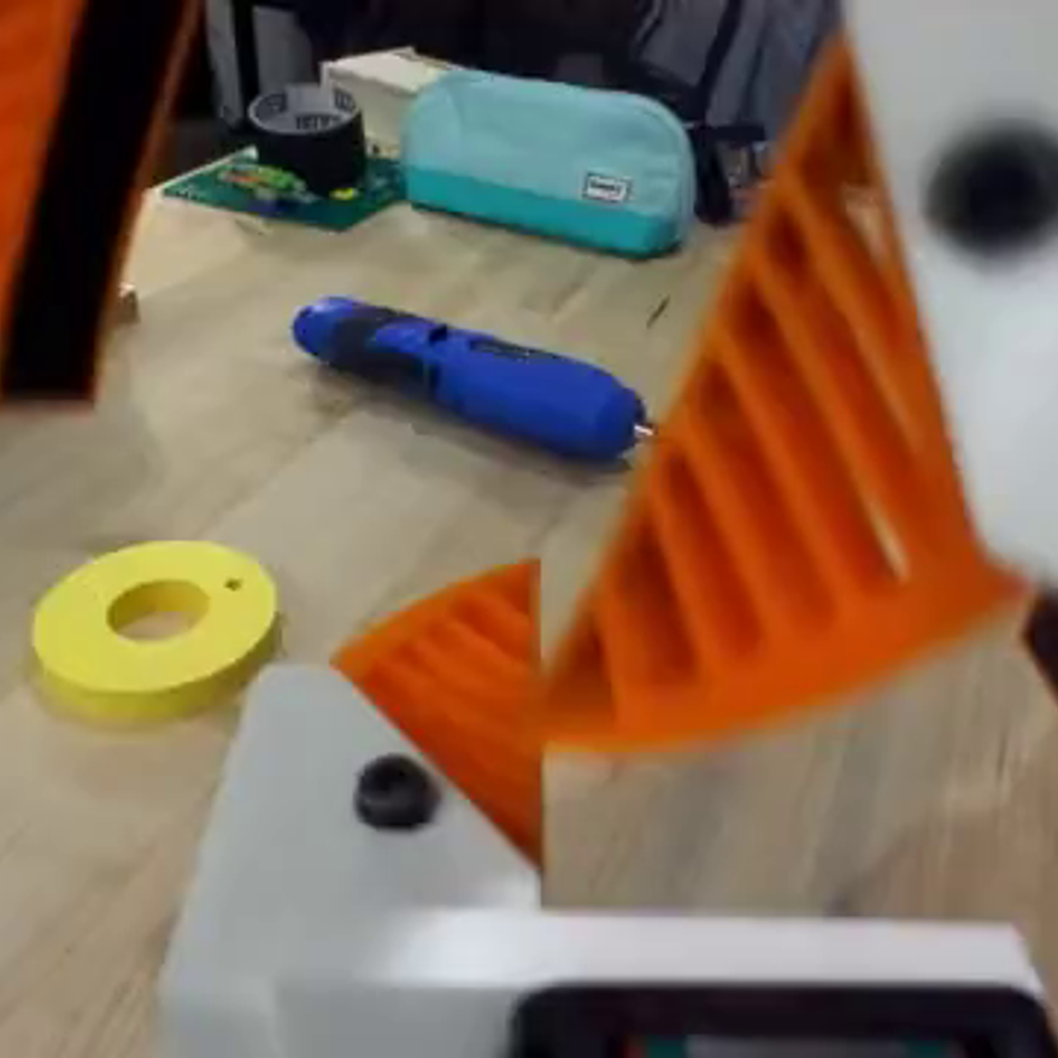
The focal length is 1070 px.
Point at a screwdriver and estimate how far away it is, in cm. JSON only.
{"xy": [530, 395], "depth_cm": 51.7}
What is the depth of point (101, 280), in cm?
17.9
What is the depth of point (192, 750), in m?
0.37
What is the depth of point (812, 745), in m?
0.39
